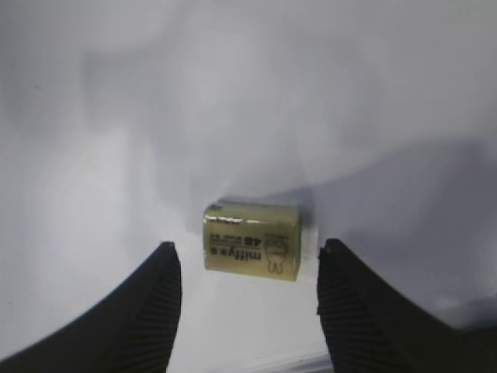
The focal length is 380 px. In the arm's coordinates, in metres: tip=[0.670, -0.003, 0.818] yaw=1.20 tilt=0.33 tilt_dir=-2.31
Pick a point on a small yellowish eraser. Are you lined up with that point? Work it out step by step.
Small yellowish eraser: pixel (253, 242)
Spot straight below the gripper: (246, 251)
Offset right in the picture ≈ 0.004 m
Offset up in the picture ≈ 0.008 m
Picture right, in the arm's axes = (cos(yaw), sin(yaw)) = (cos(1.20), sin(1.20)) = (0.362, 0.932)
Picture up, in the arm's axes = (-sin(yaw), cos(yaw)) = (-0.932, 0.362)
Move = offset right * picture right + offset up * picture up = 0.004 * (0.362, 0.932) + 0.008 * (-0.932, 0.362) = (-0.006, 0.007) m
Goal = tip + move = (0.670, -0.003) + (-0.006, 0.007) = (0.664, 0.004) m
Length of the move = sqrt((-0.006)^2 + 0.007^2) = 0.009 m
Lined up (within 0.02 m)? 0.009 < 0.02, so yes
